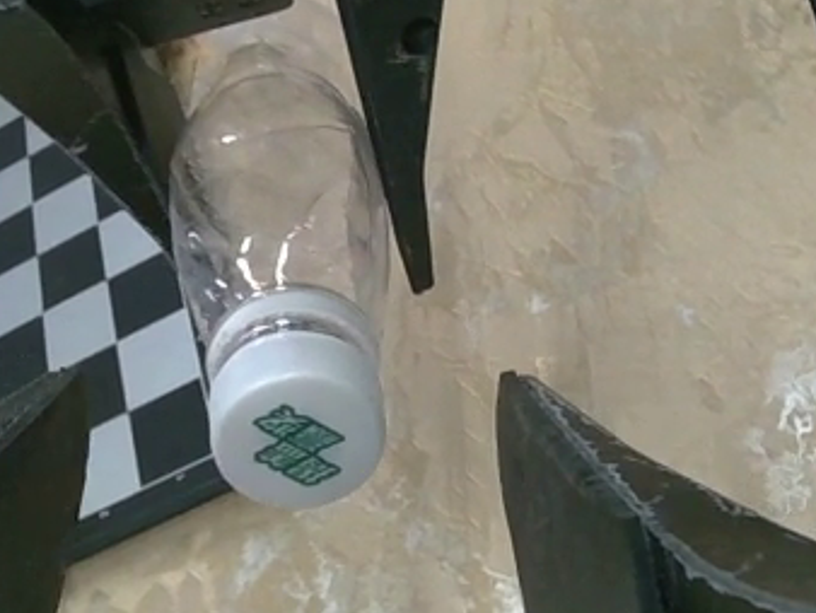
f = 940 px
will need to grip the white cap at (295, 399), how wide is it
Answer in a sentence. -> The width across the white cap at (295, 399) works out to 2.8 cm.
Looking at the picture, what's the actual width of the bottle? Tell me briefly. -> The width across the bottle works out to 4.2 cm.
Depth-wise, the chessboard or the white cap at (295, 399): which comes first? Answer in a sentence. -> Comparing the chessboard and the white cap at (295, 399), the smaller distance from the camera belongs to the white cap.
